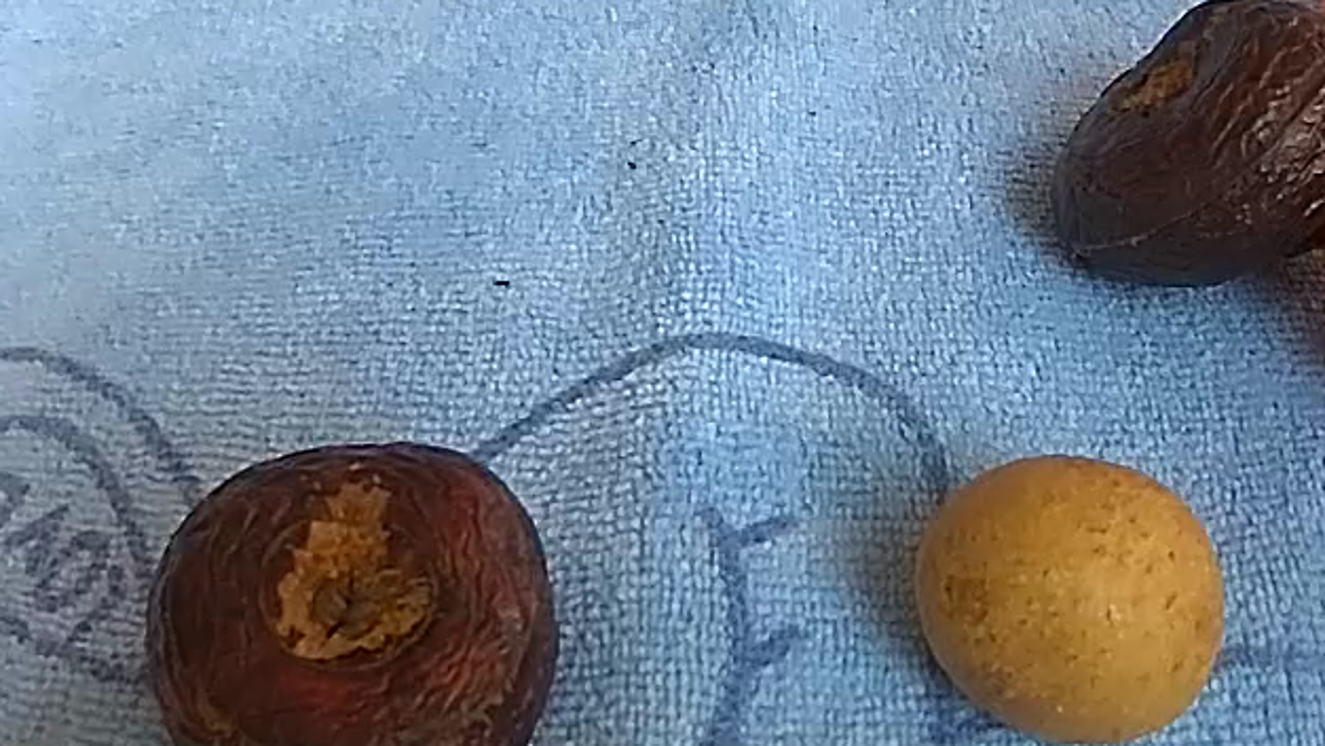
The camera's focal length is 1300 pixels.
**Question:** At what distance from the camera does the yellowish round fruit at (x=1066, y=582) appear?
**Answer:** Approx. 0.107m

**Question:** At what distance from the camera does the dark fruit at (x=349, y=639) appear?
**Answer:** Approx. 0.104m

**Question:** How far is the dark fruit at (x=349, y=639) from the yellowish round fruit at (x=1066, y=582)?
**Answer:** Approx. 0.060m

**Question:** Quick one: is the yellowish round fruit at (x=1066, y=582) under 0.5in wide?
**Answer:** No

